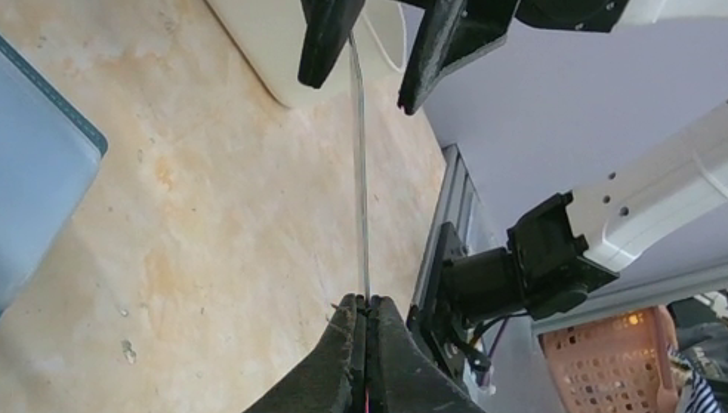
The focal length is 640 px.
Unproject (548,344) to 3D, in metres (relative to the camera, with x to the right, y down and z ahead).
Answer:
(0.295, 0.221, 1.014)

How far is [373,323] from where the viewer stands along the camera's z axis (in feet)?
0.395

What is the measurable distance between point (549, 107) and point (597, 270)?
369 mm

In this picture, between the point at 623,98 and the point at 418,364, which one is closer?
the point at 418,364

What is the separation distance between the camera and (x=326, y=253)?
1.354 feet

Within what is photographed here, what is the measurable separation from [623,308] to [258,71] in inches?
28.49

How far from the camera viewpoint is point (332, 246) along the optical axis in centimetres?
42.2

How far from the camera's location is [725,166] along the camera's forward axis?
17.47 inches

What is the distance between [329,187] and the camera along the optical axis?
1.477 ft

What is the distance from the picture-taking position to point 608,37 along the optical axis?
78.0cm

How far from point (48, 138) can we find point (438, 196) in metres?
0.554

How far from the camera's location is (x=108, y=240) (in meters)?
0.242

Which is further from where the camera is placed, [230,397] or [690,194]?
[690,194]

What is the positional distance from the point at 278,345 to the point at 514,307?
11.80 inches

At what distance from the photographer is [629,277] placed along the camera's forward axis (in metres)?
0.923

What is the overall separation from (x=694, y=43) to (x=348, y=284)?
1.901 ft

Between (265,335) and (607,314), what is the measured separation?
0.744m

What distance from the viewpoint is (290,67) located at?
1.277ft

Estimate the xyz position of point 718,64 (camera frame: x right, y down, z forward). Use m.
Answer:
(0.426, -0.170, 0.765)

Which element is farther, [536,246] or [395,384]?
[536,246]

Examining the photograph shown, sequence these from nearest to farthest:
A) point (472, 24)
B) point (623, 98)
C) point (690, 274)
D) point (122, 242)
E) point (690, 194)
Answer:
point (472, 24)
point (122, 242)
point (690, 194)
point (623, 98)
point (690, 274)

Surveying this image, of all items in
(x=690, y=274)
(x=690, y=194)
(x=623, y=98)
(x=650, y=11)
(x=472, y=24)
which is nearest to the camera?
(x=472, y=24)

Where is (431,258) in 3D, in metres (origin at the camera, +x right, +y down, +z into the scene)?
(0.064, 0.050, 0.608)
